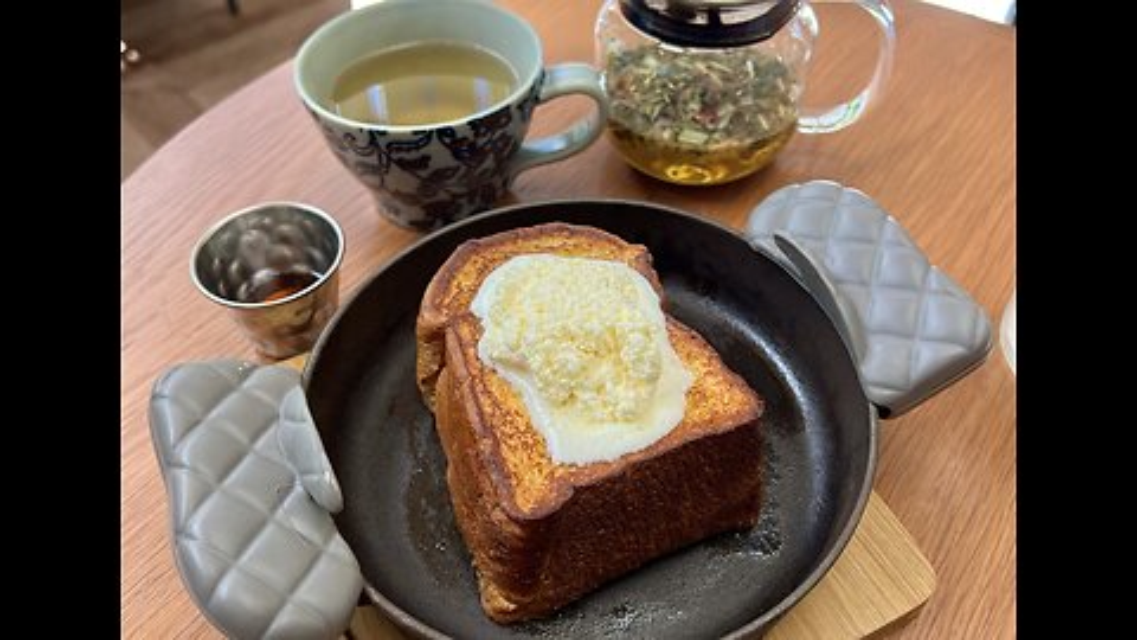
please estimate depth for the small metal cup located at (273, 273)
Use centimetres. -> 58.8 centimetres
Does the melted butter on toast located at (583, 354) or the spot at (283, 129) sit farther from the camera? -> The spot at (283, 129)
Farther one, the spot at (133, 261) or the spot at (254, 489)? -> The spot at (133, 261)
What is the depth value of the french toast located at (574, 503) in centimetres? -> 48.5 centimetres
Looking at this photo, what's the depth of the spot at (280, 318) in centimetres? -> 55.8 centimetres
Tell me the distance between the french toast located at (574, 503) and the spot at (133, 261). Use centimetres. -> 23.5 centimetres
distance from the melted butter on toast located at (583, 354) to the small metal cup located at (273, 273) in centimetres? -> 14.9 centimetres
